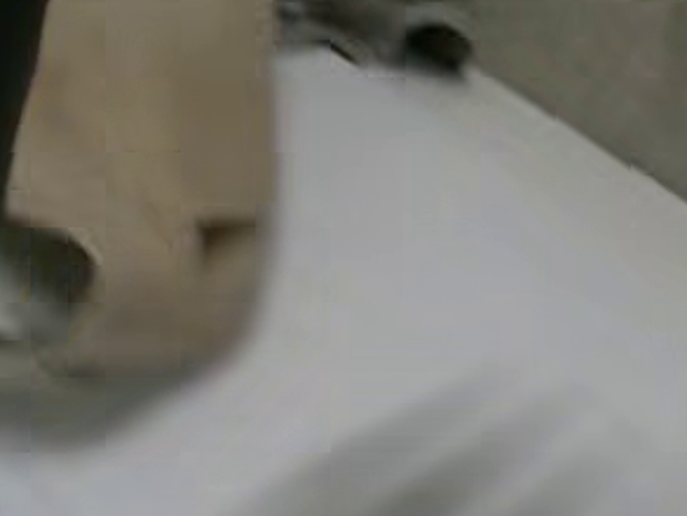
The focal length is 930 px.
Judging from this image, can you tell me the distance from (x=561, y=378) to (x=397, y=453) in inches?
3.99

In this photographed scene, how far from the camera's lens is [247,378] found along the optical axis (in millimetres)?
290

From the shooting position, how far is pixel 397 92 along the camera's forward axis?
1.982ft

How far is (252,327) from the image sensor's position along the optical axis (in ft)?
1.03

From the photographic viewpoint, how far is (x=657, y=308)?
17.95 inches

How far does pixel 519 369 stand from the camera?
354 millimetres

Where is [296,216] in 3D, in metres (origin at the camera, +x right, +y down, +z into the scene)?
(-0.018, -0.017, 0.393)

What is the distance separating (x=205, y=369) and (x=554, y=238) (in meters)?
0.25

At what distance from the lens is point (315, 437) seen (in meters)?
0.28

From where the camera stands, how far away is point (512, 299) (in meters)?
0.40

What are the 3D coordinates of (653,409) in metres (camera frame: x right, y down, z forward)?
(0.126, 0.062, 0.363)

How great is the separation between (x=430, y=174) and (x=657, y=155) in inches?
10.23

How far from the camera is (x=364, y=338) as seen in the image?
1.092 ft

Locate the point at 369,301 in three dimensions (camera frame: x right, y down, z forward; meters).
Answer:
(0.011, 0.017, 0.357)

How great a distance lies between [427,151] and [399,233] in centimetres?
12.1

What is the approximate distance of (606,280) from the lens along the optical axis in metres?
0.46
